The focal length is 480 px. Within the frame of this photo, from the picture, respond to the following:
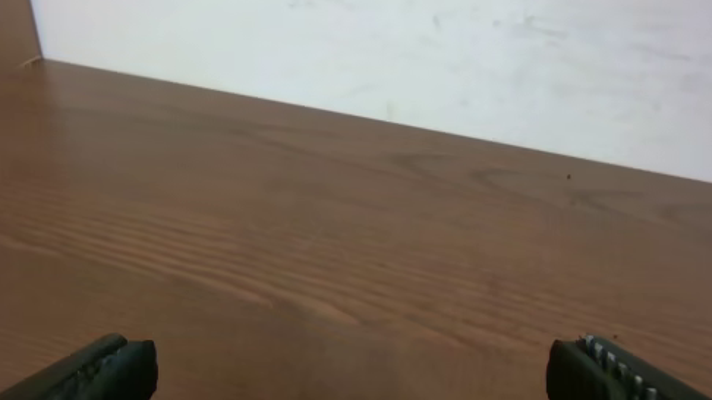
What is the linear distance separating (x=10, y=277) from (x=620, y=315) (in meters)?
0.44

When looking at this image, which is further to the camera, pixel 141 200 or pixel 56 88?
pixel 56 88

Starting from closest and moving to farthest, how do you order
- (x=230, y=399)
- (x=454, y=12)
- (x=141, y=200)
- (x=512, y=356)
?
(x=230, y=399) < (x=512, y=356) < (x=141, y=200) < (x=454, y=12)

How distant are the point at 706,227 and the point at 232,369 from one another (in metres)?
0.49

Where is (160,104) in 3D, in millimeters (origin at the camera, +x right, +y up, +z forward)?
(-239, 116, 577)

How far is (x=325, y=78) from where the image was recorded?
60.4 cm

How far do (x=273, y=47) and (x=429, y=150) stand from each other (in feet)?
0.77

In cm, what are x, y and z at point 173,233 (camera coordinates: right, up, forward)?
(-14.6, -2.7, 37.9)

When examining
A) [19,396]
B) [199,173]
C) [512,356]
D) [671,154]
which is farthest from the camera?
[671,154]

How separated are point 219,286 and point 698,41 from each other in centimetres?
55.3

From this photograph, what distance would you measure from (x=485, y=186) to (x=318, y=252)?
216 millimetres

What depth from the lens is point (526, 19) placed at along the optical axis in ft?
1.74

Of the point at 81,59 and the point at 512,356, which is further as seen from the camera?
the point at 81,59

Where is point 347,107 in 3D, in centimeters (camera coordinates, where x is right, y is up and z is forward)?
(-1.1, 12.0, 61.9)

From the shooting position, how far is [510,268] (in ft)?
1.30

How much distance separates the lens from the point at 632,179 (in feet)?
1.85

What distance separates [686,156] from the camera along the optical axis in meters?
0.58

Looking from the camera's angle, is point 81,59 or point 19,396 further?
point 81,59

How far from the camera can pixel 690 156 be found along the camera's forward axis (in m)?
0.57

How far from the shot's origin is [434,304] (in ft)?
1.15

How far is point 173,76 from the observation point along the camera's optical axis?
64.0 centimetres

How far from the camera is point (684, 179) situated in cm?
58.1
